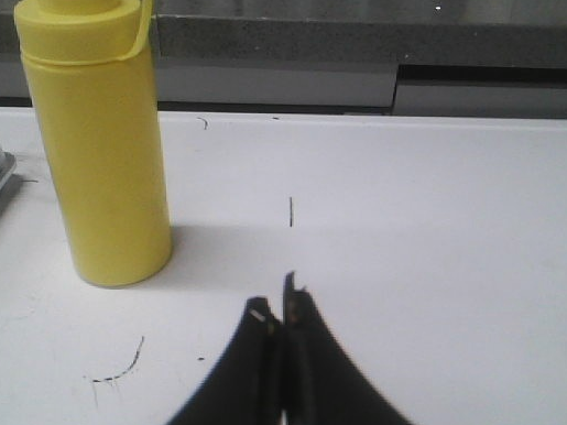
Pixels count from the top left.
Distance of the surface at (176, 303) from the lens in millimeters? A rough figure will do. 322 mm.
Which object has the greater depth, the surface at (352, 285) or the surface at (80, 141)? The surface at (352, 285).
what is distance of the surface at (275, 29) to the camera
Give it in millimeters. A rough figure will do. 483 mm.
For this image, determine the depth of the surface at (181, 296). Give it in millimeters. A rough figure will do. 326 mm.
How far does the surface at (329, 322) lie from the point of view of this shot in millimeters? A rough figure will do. 315 mm.
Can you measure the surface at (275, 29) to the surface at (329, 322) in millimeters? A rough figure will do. 286 mm.
